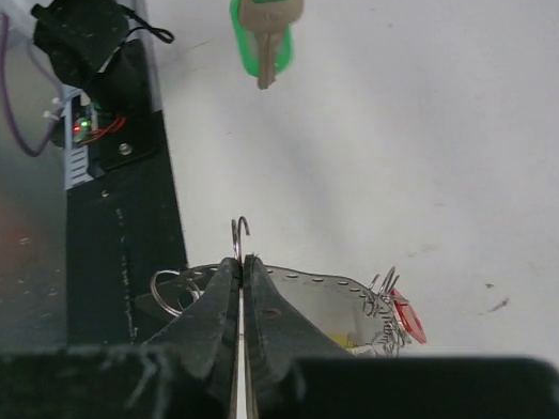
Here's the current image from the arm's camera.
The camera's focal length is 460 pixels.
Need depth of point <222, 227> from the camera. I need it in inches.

17.0 inches.

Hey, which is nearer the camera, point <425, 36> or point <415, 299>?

Point <415, 299>.

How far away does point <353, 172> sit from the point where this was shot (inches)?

17.0 inches.

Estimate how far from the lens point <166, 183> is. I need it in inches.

18.5 inches.

